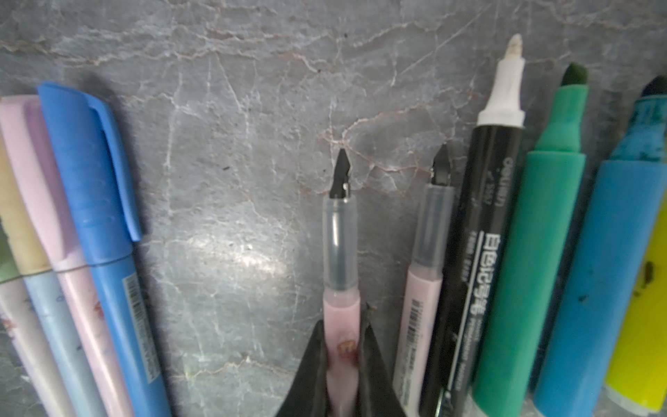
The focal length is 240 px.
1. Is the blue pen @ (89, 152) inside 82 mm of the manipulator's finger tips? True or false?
false
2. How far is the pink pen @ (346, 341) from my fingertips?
Distance is 19 mm.
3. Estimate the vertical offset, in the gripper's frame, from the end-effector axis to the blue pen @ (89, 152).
Go 65 mm up.
